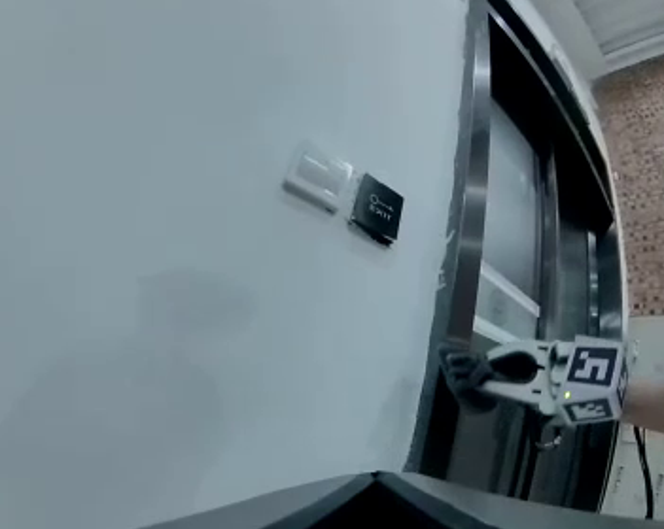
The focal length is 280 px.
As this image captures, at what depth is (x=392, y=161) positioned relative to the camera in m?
0.473

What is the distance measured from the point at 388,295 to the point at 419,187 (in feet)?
0.690

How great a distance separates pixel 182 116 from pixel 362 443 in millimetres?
483

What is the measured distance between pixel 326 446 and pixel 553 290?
1174mm

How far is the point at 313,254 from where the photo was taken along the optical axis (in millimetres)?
373

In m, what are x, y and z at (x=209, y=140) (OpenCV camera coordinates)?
(-0.151, -0.153, 0.341)

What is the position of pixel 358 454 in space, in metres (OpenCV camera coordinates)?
(0.030, 0.258, 0.334)

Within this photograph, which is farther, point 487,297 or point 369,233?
point 487,297

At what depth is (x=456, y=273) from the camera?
1.479 feet

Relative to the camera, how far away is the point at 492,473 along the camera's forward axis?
750mm

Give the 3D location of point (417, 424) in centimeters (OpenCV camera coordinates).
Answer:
(12.8, 24.5, 38.0)

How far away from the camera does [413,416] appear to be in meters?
0.384

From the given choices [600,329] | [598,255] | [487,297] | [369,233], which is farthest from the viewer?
[598,255]

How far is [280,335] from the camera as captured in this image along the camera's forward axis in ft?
1.082

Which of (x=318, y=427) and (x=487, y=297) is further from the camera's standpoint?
(x=487, y=297)

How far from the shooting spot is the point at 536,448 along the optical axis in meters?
0.785

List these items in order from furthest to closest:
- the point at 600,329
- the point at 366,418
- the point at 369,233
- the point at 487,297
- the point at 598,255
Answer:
1. the point at 598,255
2. the point at 600,329
3. the point at 487,297
4. the point at 369,233
5. the point at 366,418

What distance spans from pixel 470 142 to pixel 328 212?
0.382 meters

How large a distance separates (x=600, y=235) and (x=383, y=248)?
2202 millimetres

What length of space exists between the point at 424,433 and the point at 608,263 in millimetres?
2121

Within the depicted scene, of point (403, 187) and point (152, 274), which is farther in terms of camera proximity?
point (403, 187)

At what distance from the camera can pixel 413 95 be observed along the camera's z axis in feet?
1.775

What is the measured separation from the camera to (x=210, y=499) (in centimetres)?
24.6
